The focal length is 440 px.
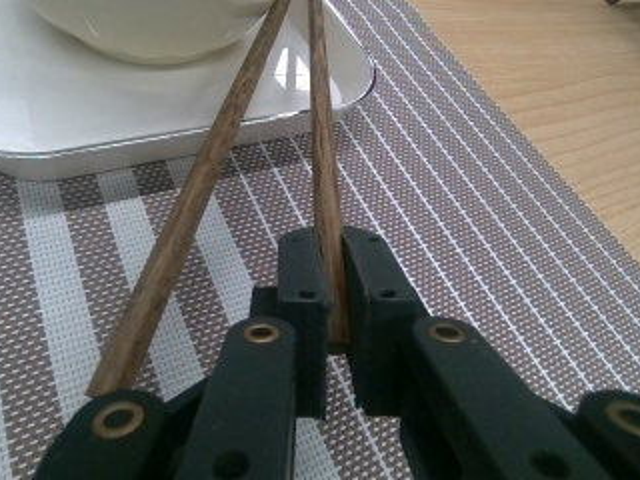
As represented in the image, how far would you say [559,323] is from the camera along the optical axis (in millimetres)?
156

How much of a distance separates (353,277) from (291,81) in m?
0.121

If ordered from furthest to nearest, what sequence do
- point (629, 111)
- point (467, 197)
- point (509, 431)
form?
point (629, 111), point (467, 197), point (509, 431)

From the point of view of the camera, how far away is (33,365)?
100 mm

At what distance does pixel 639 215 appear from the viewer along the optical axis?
0.673 ft

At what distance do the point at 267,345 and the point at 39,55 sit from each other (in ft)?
0.493

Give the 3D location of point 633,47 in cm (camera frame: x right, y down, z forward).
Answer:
(20.6, -12.8, 30.3)

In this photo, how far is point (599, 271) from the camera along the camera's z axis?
0.579ft

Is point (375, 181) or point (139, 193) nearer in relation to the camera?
point (139, 193)

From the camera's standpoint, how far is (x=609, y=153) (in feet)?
0.740

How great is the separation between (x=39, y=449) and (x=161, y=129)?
0.104 m

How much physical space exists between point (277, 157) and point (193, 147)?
0.032 meters

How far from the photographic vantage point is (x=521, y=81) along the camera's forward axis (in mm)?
240

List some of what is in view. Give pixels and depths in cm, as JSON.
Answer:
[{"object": "white square plate", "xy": [61, 121], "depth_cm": 13.8}, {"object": "white bowl", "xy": [151, 25], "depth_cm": 13.3}, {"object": "striped placemat", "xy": [11, 301], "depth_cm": 10.6}]

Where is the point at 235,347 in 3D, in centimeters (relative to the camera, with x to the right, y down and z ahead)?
(-1.3, 1.7, 6.7)

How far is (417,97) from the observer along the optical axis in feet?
0.673

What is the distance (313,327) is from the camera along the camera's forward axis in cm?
7.7

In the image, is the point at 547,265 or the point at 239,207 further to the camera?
the point at 547,265
